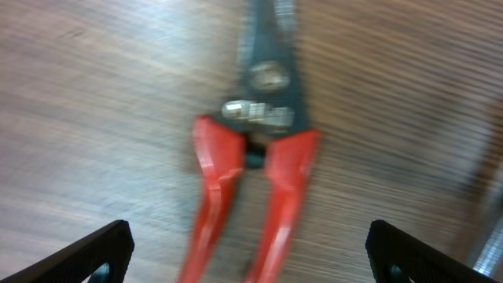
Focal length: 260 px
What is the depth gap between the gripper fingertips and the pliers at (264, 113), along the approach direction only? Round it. 1 in.
